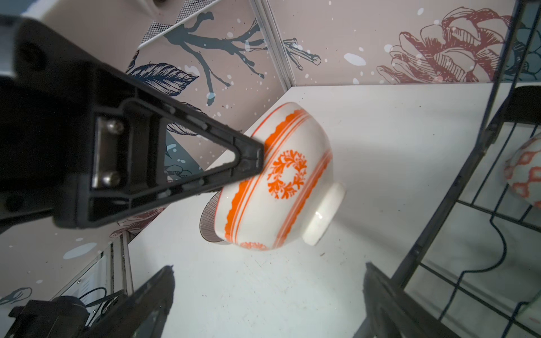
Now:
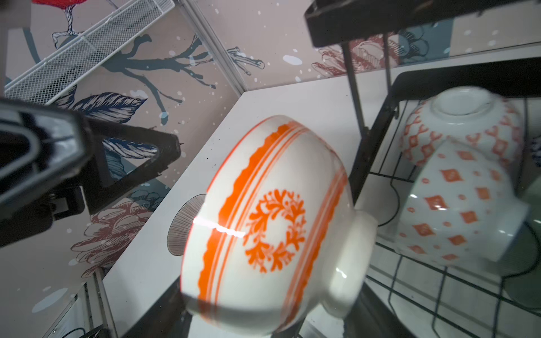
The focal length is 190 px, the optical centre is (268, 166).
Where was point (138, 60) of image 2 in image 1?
[198, 36]
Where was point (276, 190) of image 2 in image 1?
moved
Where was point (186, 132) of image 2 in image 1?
[228, 117]
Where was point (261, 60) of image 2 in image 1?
[318, 56]
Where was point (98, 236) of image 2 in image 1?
hidden
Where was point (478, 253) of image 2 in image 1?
out of view
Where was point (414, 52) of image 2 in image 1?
[520, 68]
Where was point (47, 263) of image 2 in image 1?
hidden
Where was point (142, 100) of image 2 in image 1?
[194, 77]
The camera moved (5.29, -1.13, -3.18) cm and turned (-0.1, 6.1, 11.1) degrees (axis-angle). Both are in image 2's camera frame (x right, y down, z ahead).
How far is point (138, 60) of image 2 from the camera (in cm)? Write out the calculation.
Same point in image 1: (198, 36)
Lens distortion: small, but non-square pixels can throw off triangulation
Estimated depth ~ 54.7 cm
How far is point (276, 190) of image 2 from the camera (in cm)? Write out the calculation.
Same point in image 1: it moved, so can't triangulate
Estimated depth ~ 6.8 cm
